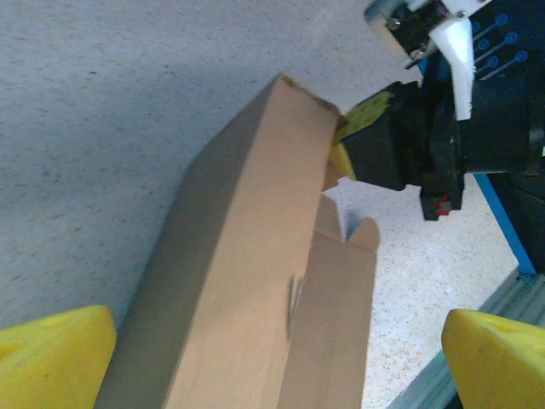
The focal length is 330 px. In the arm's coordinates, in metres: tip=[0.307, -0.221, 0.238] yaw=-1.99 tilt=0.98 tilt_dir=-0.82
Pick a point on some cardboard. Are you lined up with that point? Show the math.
Cardboard: at (218, 315)
Going straight down, the gripper lands at: (205, 330)
Offset right in the image ≈ 0.005 m
Offset up in the image ≈ 0.007 m
Image right, in the arm's axes = (cos(yaw), sin(yaw)) = (cos(-1.99), sin(-1.99)) = (-0.407, -0.913)
Image up, in the arm's axes = (-sin(yaw), cos(yaw)) = (0.913, -0.407)
Move = offset right × image right + offset up × image up = 0.005 × (-0.407, -0.913) + 0.007 × (0.913, -0.407) = (0.004, -0.007) m
New position = tip + move = (0.307, -0.221) + (0.004, -0.007) = (0.311, -0.228) m
Distance to move = √(0.004² + (-0.007)²) = 0.008 m
Lined up (within 0.02 m)? 0.008 < 0.02, so yes
